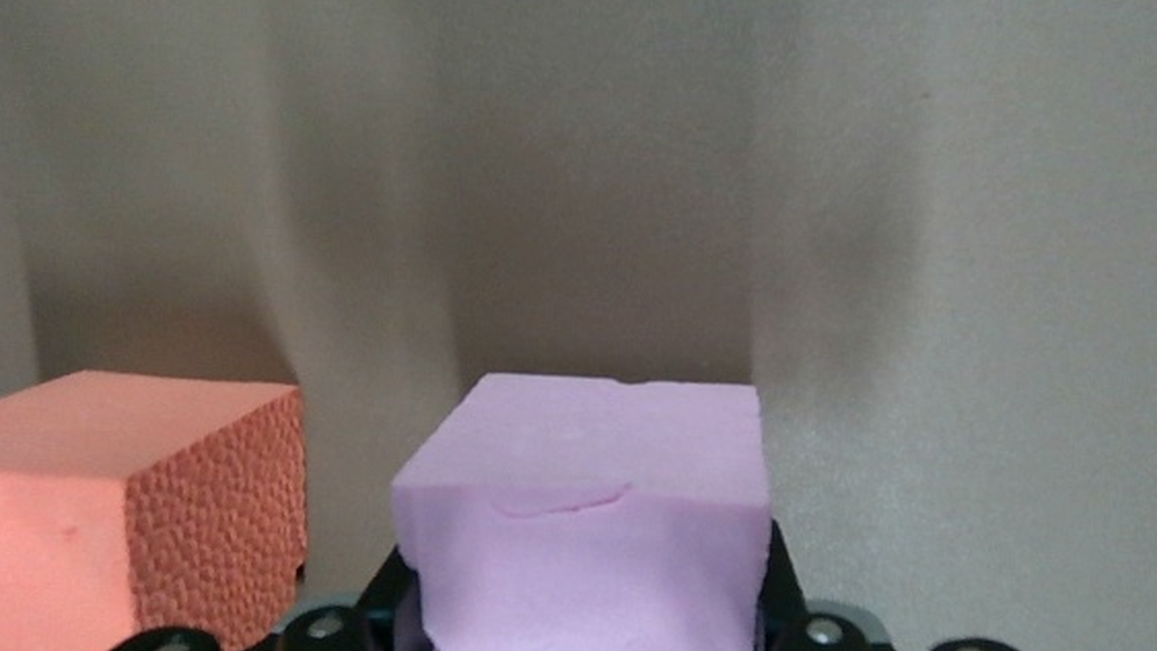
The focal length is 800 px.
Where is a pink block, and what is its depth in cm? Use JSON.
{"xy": [583, 520], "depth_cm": 12.6}
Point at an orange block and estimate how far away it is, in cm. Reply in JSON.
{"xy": [143, 499], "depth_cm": 15.0}
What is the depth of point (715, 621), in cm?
12.7
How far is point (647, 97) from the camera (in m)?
0.178
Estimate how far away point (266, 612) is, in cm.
19.3
